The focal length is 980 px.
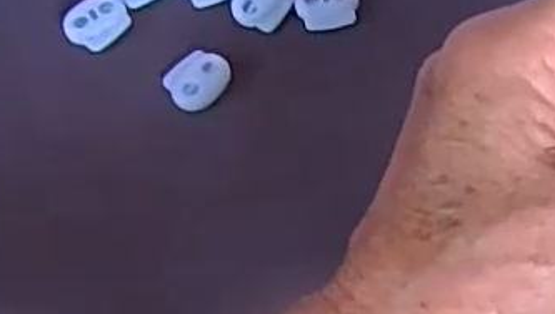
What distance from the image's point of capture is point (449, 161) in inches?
8.93

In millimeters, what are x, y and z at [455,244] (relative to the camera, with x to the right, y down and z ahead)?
(40, 20, 218)

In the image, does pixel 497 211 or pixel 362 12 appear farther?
pixel 362 12

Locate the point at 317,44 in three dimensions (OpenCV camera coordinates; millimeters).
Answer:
(14, -40, 344)

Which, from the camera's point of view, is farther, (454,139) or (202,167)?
(202,167)

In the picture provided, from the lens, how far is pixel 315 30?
0.346 meters

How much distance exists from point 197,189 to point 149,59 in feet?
0.166

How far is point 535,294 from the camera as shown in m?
0.218

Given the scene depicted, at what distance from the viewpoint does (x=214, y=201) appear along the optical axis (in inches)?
13.13

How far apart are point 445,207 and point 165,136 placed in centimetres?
13.8

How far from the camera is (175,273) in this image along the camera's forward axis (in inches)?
13.04

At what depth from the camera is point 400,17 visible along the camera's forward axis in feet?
1.131

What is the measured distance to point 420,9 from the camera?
0.345 metres

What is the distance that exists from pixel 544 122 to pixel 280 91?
0.127m

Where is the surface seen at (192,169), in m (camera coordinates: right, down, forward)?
(-0.028, 0.004, 0.336)

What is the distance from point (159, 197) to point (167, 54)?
51 millimetres

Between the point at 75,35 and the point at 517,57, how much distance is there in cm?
17.7

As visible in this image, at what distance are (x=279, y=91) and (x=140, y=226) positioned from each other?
6.5 centimetres

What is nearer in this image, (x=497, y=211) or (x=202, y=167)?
(x=497, y=211)

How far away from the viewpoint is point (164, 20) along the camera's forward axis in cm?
35.4

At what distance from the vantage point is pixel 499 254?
21.7 centimetres
